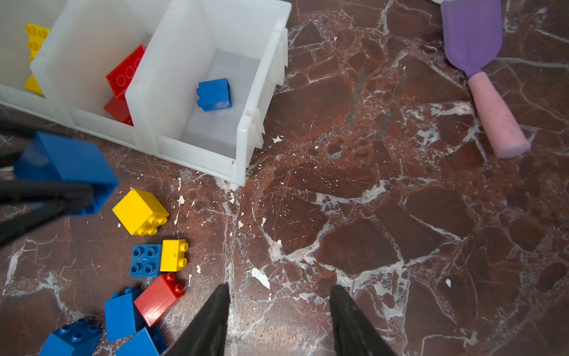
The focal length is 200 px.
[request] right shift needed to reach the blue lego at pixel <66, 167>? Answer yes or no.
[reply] no
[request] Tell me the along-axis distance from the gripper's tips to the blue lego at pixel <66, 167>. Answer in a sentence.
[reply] The fingertips would draw even with the blue lego at pixel <66, 167> after a forward move of 45 millimetres.
